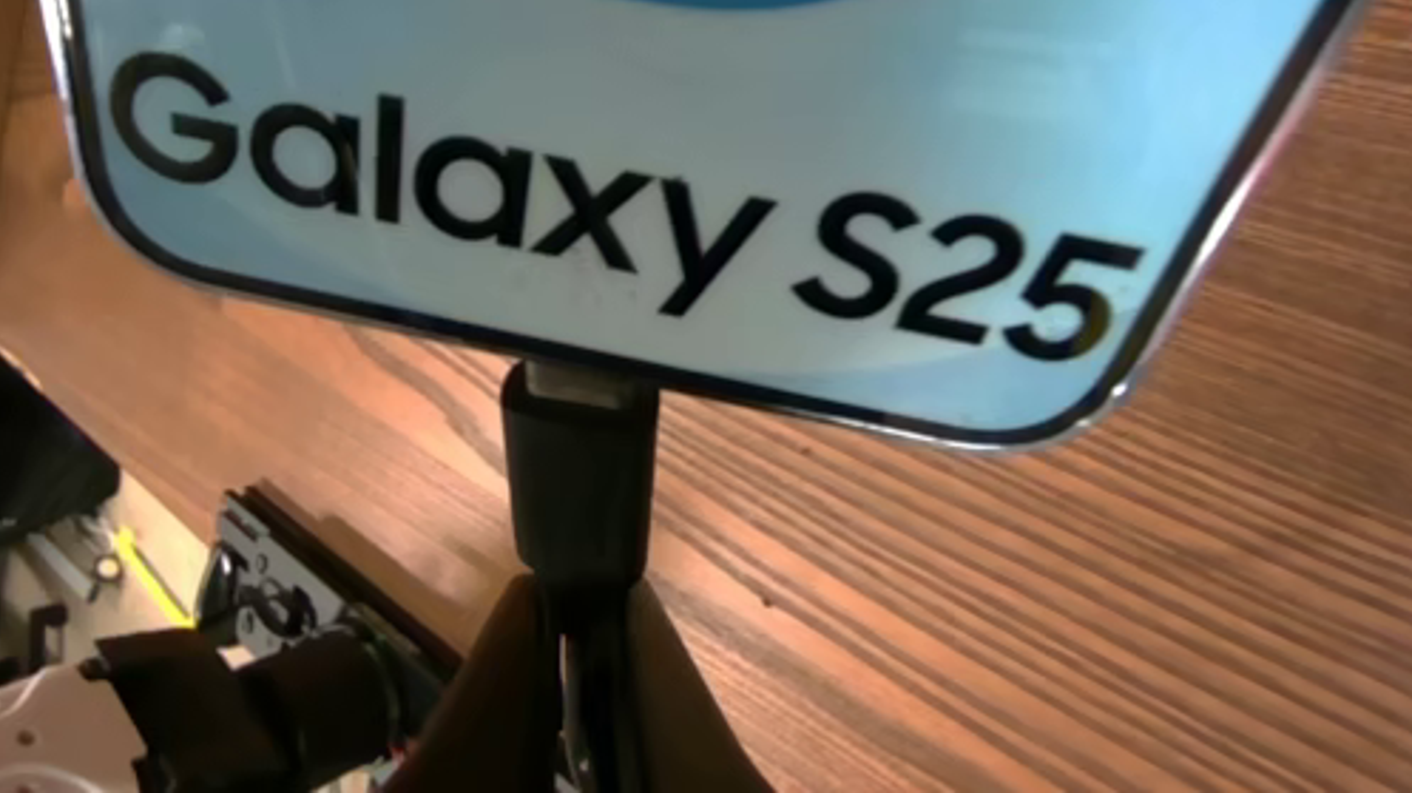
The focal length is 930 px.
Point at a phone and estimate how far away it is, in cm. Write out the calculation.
Location: (740, 83)
Endpoints: (69, 109), (1294, 109)
Apparent size = 1294 - 69 = 1225 px
Actual size ≈ 6.9 cm
Depth = focal length × actual size / apparent size = 930 × 6.9 / 1225 = 5.2 cm
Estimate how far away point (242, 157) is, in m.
0.057
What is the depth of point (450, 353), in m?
0.445
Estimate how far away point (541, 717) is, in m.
0.065
